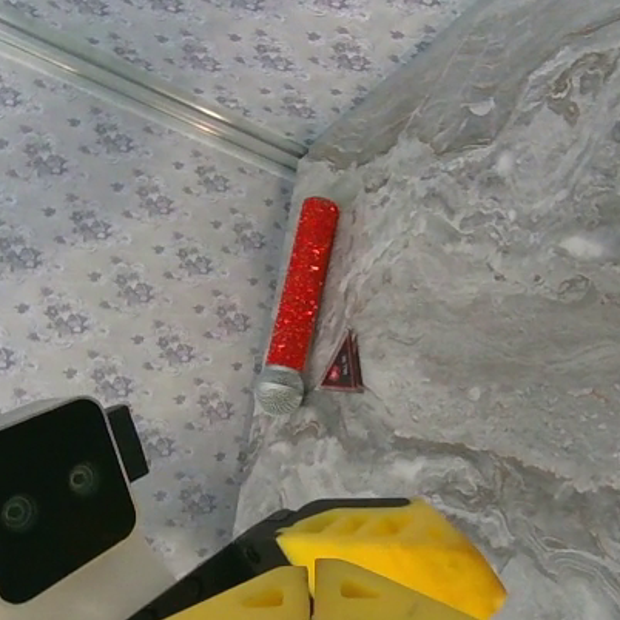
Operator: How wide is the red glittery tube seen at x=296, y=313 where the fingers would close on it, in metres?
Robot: 0.040 metres
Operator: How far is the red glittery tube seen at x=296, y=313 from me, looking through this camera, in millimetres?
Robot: 614 millimetres
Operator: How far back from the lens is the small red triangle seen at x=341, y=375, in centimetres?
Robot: 55.4 centimetres
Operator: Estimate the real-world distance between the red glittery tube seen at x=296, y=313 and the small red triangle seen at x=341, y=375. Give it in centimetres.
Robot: 9.6 centimetres
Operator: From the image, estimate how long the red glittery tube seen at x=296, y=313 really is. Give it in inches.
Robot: 7.2 inches
